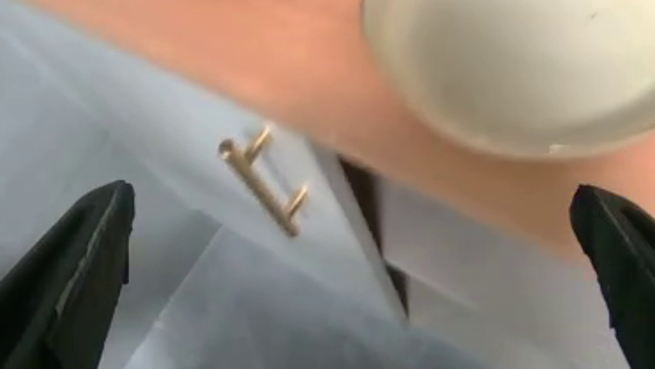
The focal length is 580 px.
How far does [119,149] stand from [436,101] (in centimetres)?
63.9

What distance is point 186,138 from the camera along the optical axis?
48.1 cm

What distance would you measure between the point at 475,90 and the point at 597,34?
63 millimetres

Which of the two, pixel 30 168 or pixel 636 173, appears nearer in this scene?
pixel 636 173

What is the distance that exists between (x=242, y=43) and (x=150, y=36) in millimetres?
54

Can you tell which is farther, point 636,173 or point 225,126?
point 225,126

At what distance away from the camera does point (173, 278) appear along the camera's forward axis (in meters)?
1.065

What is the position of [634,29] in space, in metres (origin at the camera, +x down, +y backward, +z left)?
(-0.069, -0.266, -0.138)

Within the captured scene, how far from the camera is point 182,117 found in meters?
0.417

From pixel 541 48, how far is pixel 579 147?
6.5 centimetres

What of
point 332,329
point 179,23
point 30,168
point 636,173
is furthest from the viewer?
point 332,329

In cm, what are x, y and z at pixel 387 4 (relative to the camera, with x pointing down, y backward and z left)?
(-8.0, -26.3, -2.6)

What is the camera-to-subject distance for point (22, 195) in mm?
700

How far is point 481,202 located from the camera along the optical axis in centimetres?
23.9

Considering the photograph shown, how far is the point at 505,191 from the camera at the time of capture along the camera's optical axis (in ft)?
0.783

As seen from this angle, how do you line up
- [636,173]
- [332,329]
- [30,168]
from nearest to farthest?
[636,173], [30,168], [332,329]

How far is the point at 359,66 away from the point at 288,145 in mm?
76

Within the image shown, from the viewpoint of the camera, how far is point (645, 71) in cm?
25.4

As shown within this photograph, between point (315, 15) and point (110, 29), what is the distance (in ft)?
0.380

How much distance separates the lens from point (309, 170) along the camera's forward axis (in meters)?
0.364

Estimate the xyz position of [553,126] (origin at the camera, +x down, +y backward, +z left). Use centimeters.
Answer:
(-2.4, -24.6, -9.4)

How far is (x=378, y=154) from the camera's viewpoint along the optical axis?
255 mm

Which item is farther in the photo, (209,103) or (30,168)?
(30,168)
